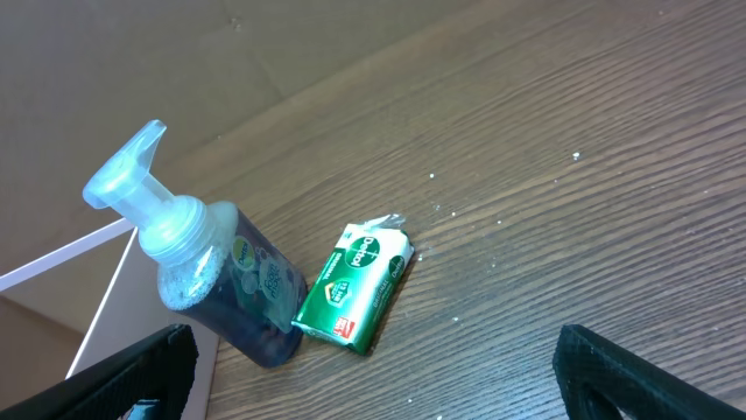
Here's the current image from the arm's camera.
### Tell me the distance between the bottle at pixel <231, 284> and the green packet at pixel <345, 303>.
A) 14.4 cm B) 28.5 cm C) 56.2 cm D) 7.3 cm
D) 7.3 cm

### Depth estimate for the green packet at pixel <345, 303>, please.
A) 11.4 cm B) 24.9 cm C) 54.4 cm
B) 24.9 cm

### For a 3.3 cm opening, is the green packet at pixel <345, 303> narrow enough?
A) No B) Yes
A) No

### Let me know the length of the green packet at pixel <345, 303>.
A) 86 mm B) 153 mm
A) 86 mm

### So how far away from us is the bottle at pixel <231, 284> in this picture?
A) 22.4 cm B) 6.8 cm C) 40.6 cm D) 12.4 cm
A) 22.4 cm

